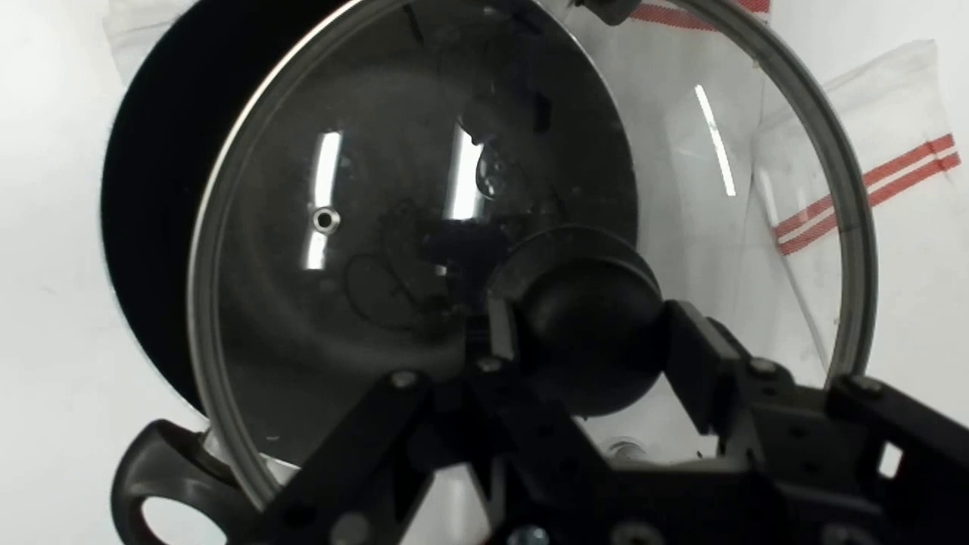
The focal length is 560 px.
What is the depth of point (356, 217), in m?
0.203
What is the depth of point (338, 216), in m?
0.202
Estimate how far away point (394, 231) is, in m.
0.204
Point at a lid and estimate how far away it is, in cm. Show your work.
Pixel: (462, 126)
Edge pixels: (189, 279), (843, 134)
Size in pixels = √((843 − 189)² + (279 − 134)²) = 670 px
Real size ≈ 24.3 cm
Depth = focal length × real size / size in pixels = 560 × 24.3 / 670 = 20.3 cm
